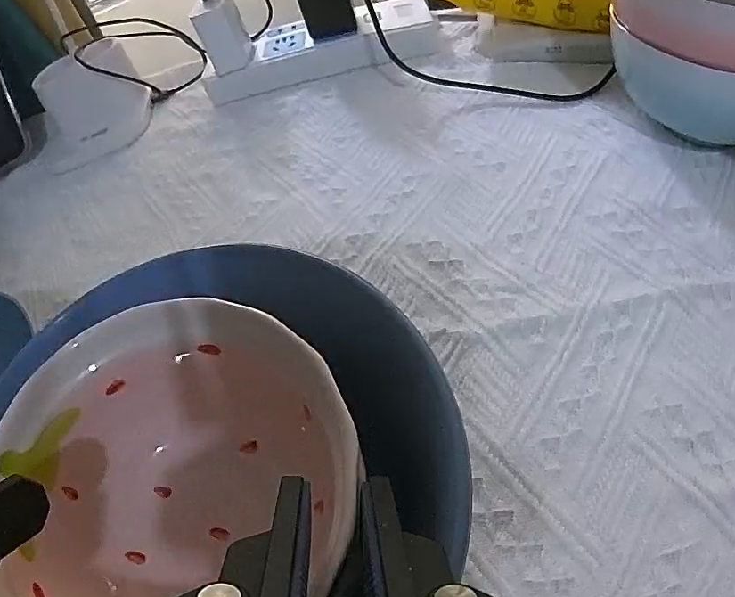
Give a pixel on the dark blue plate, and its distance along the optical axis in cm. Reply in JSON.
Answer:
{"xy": [412, 380], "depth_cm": 13.5}

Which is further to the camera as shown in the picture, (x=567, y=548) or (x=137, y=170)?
(x=137, y=170)

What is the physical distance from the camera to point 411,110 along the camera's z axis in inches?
13.65

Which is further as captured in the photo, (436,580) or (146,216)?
(146,216)

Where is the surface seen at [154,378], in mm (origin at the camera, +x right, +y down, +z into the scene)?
(-65, 24, 159)

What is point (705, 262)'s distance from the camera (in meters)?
0.225

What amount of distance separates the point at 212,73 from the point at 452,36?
192 millimetres

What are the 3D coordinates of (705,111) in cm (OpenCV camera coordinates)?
(17.5, -10.0, 23.5)

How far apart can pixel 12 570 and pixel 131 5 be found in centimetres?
208.3

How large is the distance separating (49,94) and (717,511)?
1.769 ft

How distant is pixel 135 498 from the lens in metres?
0.153

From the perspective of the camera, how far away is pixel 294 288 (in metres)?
0.162

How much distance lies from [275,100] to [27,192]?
0.234 meters

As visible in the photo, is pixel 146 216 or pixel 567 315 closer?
pixel 567 315

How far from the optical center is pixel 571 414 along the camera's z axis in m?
0.199

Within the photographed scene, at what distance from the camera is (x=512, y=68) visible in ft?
1.169

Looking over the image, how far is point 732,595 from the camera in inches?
5.45

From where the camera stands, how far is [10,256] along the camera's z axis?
1.171 ft

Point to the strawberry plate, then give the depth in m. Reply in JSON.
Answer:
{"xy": [180, 461], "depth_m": 0.158}
